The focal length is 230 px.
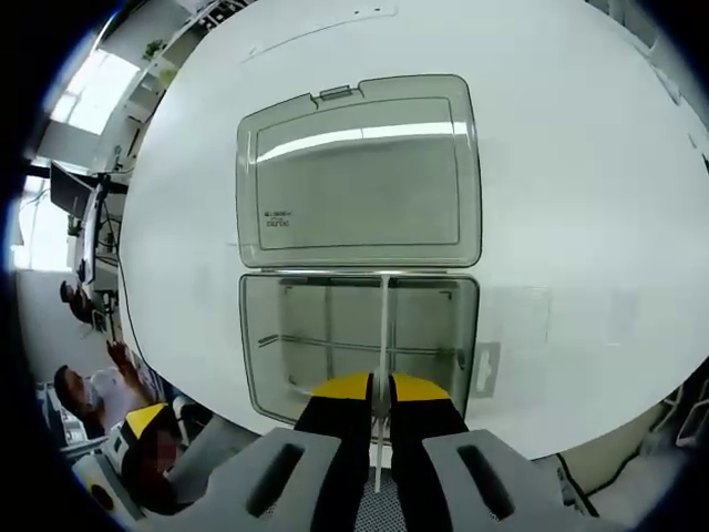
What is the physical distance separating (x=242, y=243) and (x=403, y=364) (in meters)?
0.16

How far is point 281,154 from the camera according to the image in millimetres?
141

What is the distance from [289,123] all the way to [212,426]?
0.37 m

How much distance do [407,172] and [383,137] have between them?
0.086 feet

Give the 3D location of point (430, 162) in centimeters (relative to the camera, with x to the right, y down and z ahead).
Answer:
(3.3, -6.3, 12.4)

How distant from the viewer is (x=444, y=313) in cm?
16.7

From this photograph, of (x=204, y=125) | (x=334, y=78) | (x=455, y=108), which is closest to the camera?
(x=455, y=108)

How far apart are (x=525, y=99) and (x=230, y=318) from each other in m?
0.39

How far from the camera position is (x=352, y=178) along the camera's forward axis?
0.451 feet

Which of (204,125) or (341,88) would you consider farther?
(204,125)

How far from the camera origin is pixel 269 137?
137mm

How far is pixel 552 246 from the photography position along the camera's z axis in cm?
14.9

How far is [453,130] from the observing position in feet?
0.37

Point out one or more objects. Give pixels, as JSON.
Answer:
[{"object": "thin clear divider", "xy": [383, 333]}]

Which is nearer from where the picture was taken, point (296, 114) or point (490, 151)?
point (296, 114)

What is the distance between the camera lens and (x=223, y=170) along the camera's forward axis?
22.7 centimetres

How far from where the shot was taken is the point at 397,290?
175mm

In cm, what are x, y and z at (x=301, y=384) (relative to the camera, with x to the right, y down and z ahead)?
(-6.7, 10.7, 19.2)
